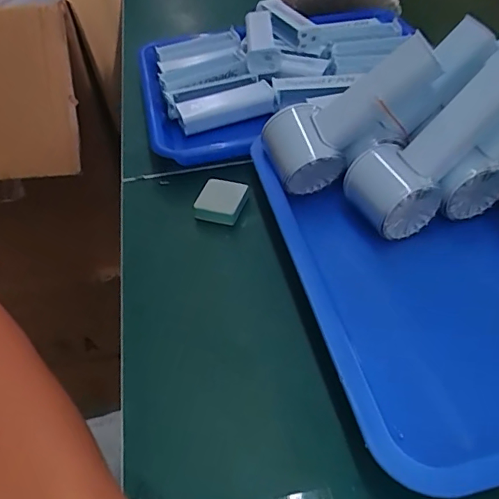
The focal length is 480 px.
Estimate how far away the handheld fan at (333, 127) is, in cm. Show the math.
Endpoints: (272, 165), (440, 68)
Actual span ≈ 15.3 cm
Span in the image = √((440 - 272)² + (165 - 68)²) = 194 px
Distance = focal length · actual span / span in the image = 480 · 15.3 / 194 = 37.9 cm
